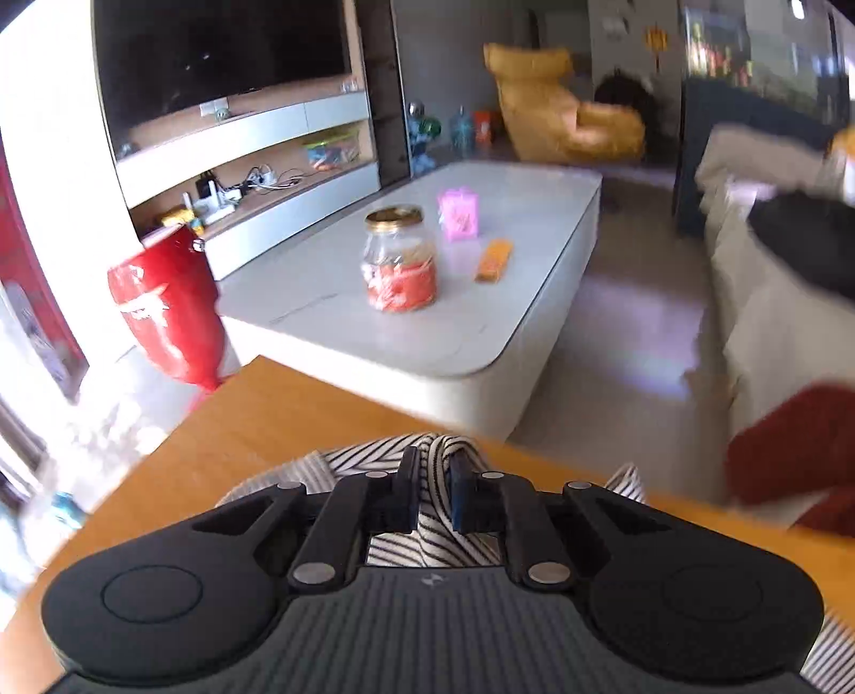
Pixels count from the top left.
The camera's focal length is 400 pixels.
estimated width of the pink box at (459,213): 83 mm
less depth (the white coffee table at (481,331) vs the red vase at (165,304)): the white coffee table
